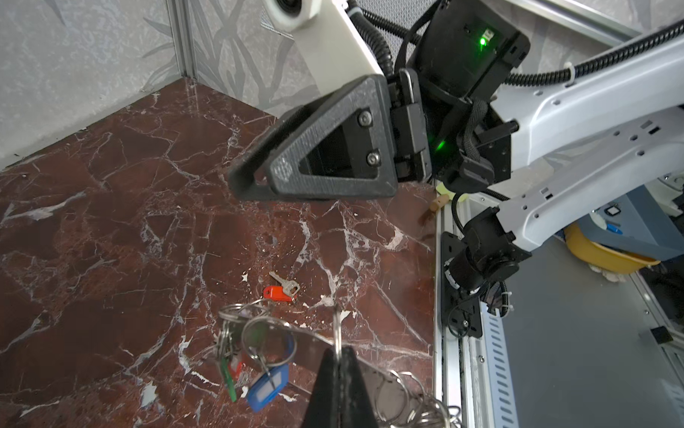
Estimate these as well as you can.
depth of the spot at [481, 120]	24 cm
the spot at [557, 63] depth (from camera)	50 cm
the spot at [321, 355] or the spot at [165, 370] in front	the spot at [321, 355]
